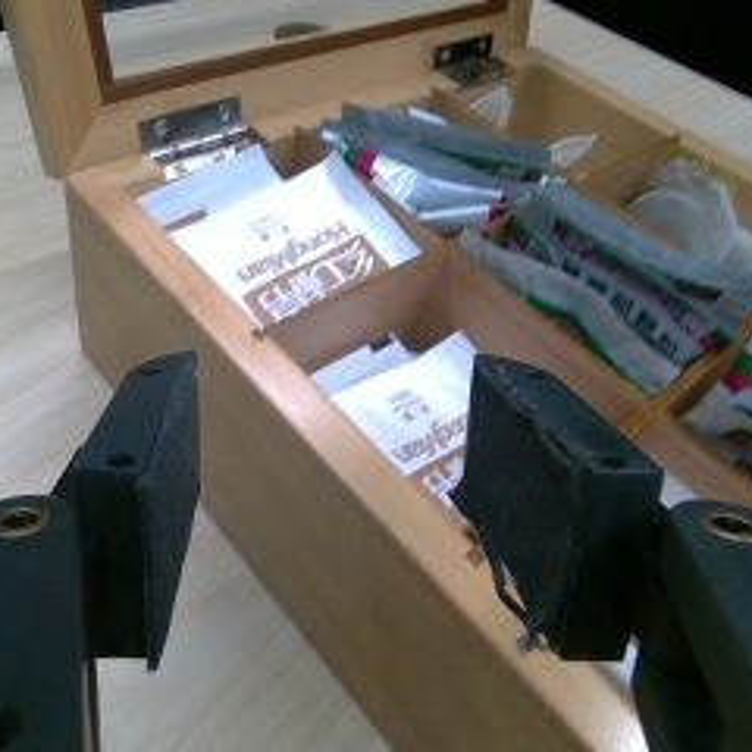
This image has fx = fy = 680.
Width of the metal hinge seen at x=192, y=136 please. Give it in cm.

Just about 1.8cm.

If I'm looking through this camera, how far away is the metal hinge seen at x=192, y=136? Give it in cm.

Roughly 21.5cm.

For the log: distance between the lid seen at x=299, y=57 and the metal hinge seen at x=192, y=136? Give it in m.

Roughly 0.051m.

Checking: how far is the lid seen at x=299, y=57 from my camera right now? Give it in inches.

Looks like 9.2in.

